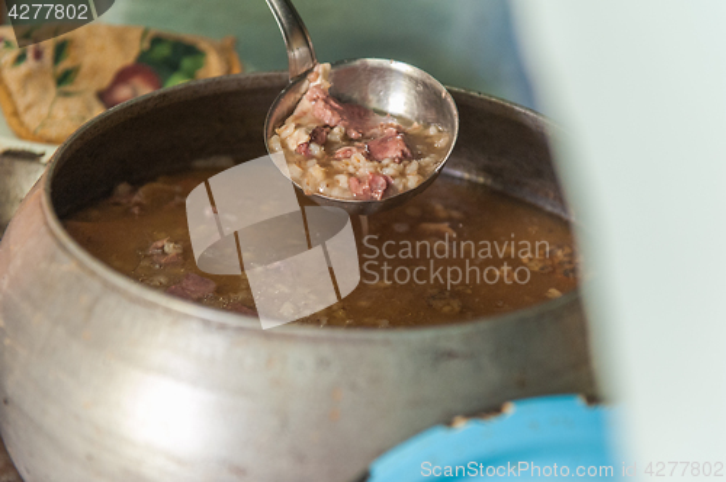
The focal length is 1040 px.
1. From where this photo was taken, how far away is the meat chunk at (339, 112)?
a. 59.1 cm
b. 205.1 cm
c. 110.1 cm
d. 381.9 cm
a.
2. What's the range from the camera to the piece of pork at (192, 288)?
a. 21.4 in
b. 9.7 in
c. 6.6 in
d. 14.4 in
a.
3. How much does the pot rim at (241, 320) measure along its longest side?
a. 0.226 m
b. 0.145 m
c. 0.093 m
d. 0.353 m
a.
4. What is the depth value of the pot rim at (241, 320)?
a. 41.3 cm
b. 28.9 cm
a.
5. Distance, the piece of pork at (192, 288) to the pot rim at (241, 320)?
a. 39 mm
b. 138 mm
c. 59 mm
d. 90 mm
b.
